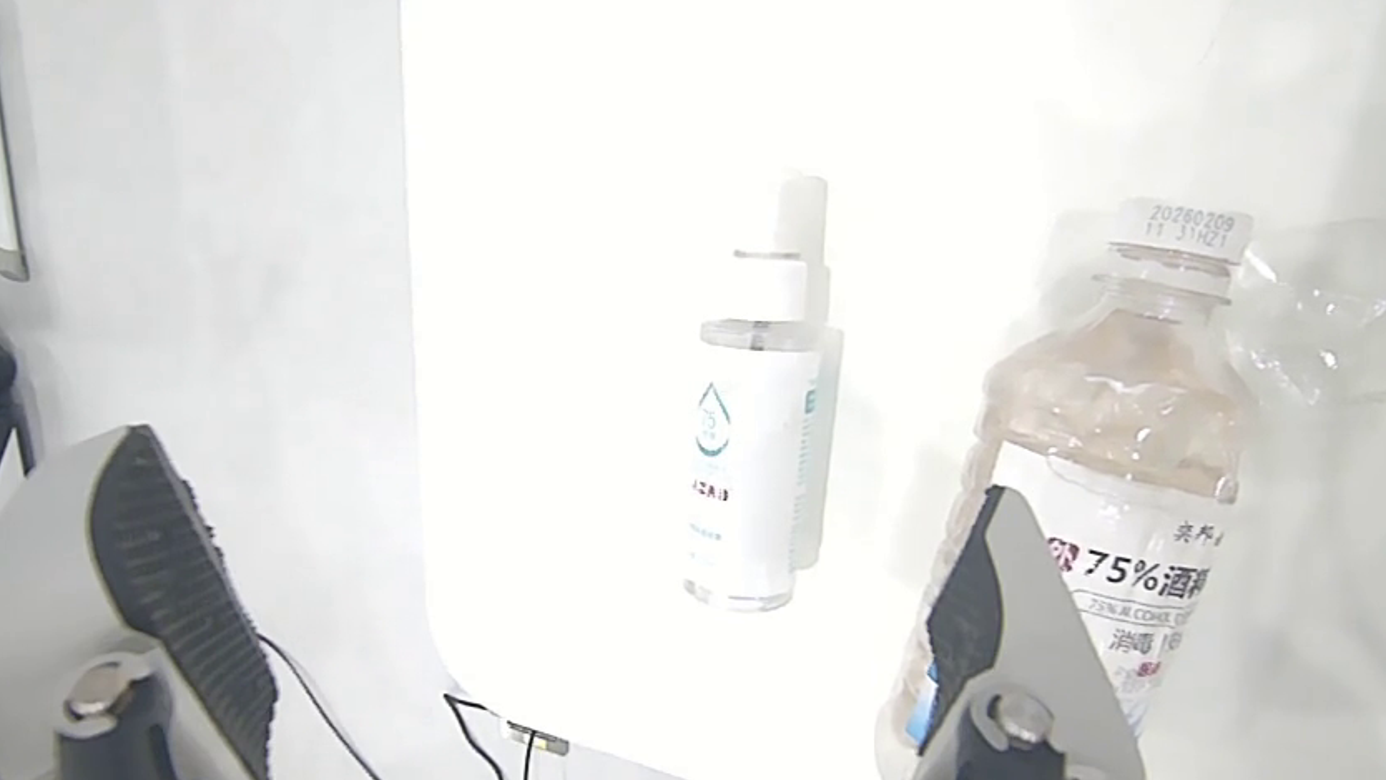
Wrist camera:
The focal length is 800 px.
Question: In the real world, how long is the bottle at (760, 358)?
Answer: approx. 138 mm

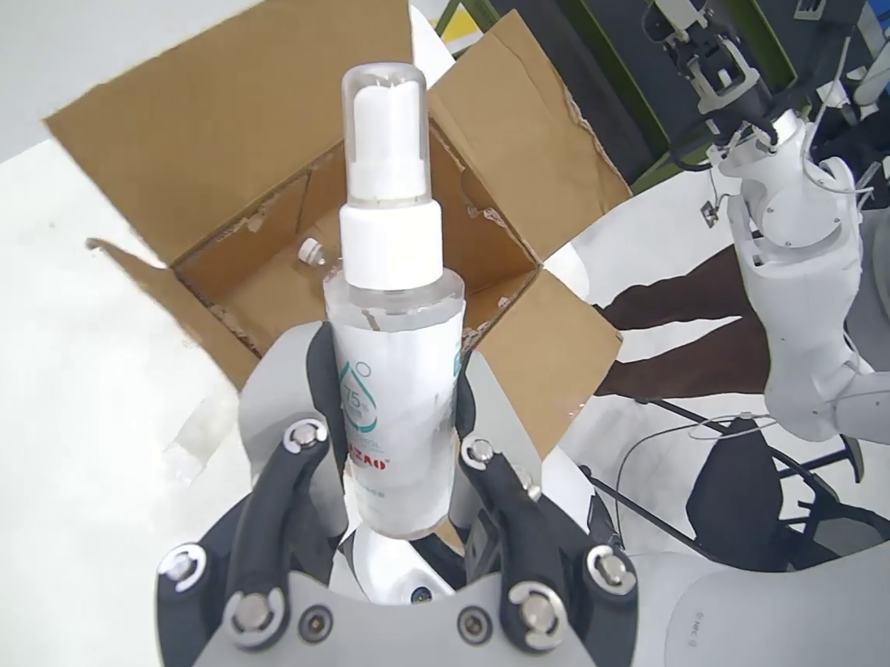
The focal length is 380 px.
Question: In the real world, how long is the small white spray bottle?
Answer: approx. 142 mm

